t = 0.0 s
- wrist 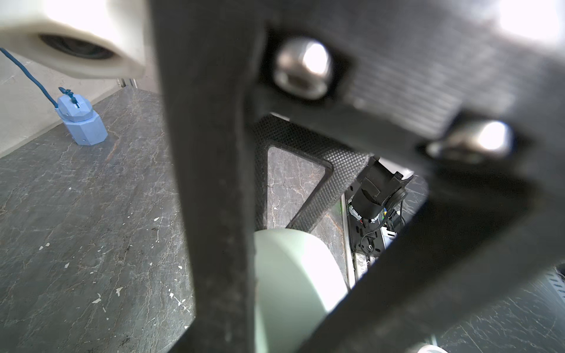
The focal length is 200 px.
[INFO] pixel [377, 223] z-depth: 0.446 m
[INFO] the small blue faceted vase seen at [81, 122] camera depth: 0.419 m
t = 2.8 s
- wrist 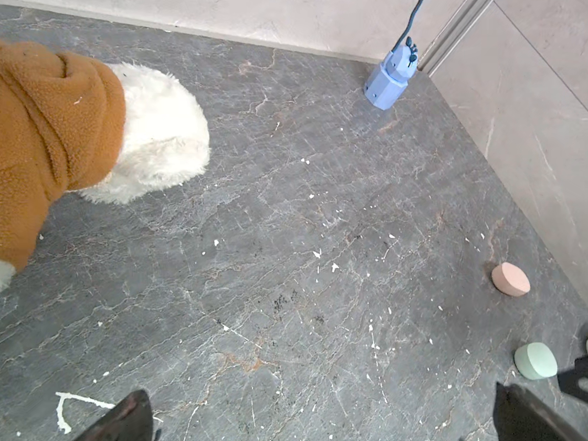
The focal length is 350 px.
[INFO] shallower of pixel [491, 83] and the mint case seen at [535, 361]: The mint case seen at [535, 361]
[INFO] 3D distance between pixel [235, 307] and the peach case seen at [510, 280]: 0.409 m
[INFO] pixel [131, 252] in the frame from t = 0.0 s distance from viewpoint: 0.323 m
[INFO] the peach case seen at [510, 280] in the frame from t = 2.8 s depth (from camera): 0.495 m
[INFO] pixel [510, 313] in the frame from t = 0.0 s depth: 0.374 m
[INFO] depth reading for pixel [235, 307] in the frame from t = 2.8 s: 0.330 m
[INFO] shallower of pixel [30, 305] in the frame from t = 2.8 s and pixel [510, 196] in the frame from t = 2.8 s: Pixel [30, 305] in the frame from t = 2.8 s
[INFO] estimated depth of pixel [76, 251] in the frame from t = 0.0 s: 0.310 m
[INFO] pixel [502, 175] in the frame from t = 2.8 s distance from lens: 0.746 m
